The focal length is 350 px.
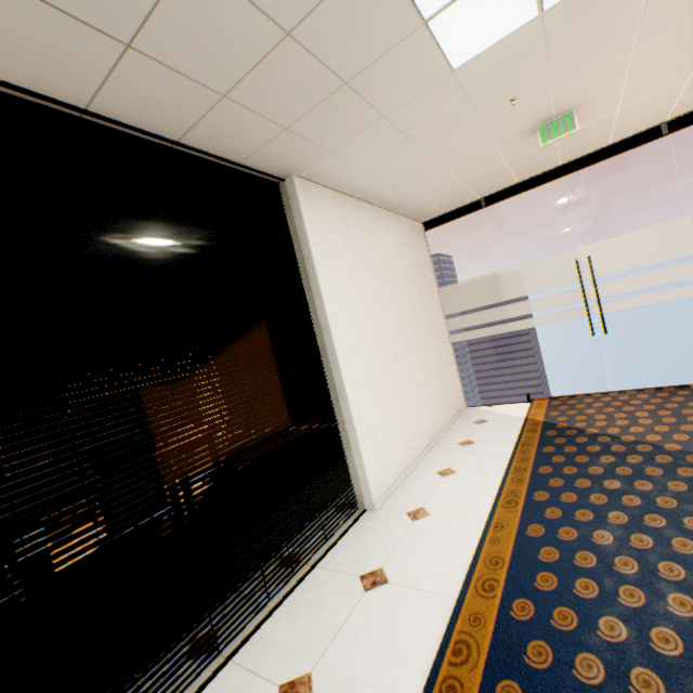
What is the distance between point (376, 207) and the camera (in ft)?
13.8

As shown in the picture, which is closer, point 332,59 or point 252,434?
point 332,59

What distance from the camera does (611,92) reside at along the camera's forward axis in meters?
2.92

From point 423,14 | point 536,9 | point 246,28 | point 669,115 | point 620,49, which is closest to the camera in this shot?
point 246,28

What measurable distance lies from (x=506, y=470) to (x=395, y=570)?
59.0 inches

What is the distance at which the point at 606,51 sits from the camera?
2.36m

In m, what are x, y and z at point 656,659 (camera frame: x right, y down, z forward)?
(1.22, 1.24, 1.37)

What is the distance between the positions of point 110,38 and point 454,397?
16.4 feet

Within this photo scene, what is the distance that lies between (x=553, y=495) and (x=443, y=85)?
119 inches

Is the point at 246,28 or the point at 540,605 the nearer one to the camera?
the point at 246,28

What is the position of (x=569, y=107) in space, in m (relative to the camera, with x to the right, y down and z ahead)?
(1.92, -2.06, 2.99)

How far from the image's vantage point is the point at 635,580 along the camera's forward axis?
68.2 inches

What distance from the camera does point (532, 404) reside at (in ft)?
15.9

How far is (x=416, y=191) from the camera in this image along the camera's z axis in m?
4.05

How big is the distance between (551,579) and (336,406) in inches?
73.6

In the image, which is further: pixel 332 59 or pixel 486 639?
pixel 332 59

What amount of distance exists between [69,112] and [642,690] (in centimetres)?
357

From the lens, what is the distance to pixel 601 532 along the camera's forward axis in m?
2.12

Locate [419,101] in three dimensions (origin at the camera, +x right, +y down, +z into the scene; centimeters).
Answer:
(51, -170, 240)

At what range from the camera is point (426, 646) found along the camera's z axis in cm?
167

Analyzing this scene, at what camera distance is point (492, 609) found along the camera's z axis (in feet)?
5.82

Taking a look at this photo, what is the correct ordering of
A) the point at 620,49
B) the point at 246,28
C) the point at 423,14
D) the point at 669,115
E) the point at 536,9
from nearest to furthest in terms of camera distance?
the point at 246,28, the point at 423,14, the point at 536,9, the point at 620,49, the point at 669,115

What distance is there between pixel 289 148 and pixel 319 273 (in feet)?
3.17
